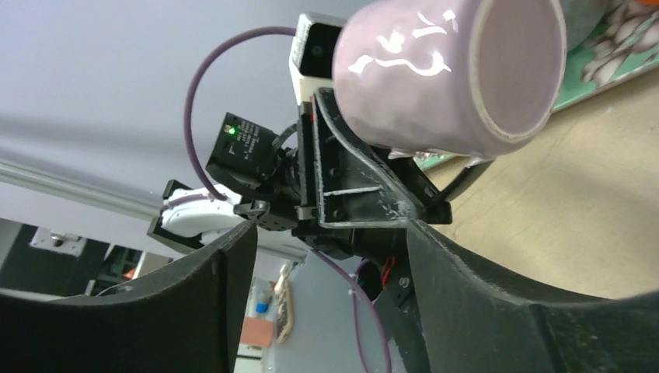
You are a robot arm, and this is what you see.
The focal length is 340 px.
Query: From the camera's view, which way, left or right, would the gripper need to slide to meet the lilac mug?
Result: right
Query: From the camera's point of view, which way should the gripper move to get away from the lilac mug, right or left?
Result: left
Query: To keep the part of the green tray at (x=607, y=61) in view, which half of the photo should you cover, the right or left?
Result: left
